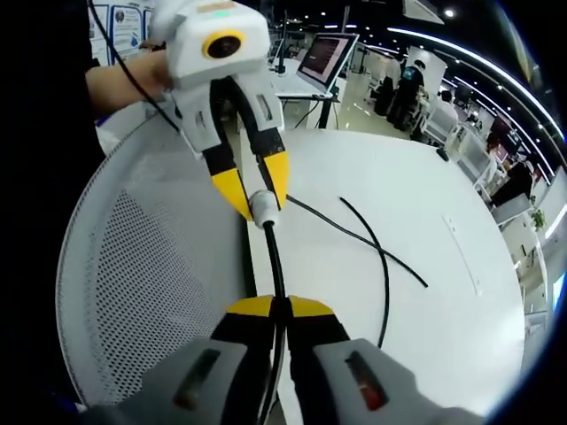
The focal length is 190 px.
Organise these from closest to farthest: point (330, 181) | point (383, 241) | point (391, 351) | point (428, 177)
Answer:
point (391, 351), point (383, 241), point (330, 181), point (428, 177)

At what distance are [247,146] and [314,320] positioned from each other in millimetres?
520

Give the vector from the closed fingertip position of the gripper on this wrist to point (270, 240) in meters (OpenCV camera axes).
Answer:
(-0.013, -0.044, 0.005)

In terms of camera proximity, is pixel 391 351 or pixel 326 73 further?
pixel 326 73

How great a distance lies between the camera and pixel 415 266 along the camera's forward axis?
325mm

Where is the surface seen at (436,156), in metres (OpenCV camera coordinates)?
(0.835, -0.322, 0.729)

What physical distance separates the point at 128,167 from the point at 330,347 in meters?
0.228

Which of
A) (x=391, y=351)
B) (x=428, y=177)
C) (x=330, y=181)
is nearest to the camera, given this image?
(x=391, y=351)

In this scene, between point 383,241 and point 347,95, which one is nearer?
point 383,241

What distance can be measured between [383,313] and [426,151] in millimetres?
896

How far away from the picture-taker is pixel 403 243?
36.2 centimetres

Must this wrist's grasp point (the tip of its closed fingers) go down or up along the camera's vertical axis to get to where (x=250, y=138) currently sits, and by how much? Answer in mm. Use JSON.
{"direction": "up", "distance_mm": 125}

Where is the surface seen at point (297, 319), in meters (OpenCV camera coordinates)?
(0.007, 0.053, 0.085)

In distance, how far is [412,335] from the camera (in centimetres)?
23.4

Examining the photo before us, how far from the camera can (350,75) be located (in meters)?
4.404

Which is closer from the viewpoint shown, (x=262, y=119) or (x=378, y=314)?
(x=262, y=119)

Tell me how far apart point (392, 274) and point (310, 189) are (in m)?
0.259

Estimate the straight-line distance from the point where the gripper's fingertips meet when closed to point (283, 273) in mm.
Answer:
180

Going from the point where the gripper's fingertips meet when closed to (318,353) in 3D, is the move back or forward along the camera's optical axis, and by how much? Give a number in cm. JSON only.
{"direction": "back", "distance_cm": 7.0}

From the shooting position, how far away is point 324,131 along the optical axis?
0.638 metres

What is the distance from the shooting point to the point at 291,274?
0.987 feet

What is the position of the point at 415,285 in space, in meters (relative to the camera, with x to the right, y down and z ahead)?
(0.274, 0.145, 0.298)

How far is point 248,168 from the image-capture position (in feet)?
1.495

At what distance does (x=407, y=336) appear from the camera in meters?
0.233

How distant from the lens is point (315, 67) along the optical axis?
0.546 meters

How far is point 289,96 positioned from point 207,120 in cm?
46.8

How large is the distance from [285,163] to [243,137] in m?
0.471
